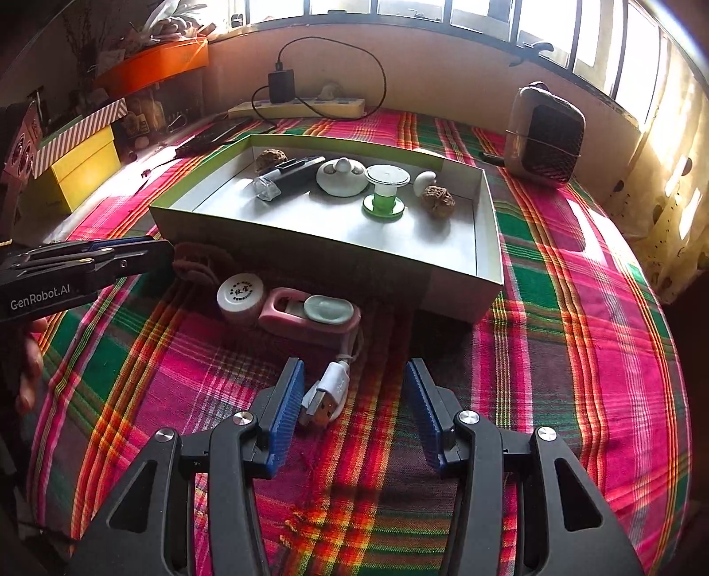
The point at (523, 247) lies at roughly 19.9 cm from the camera.
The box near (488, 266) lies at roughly 14.8 cm from the camera.
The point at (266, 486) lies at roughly 9.2 cm from the camera.
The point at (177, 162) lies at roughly 29.0 cm from the camera.
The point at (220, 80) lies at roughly 43.8 cm from the camera.
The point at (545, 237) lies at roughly 21.2 cm from the camera.
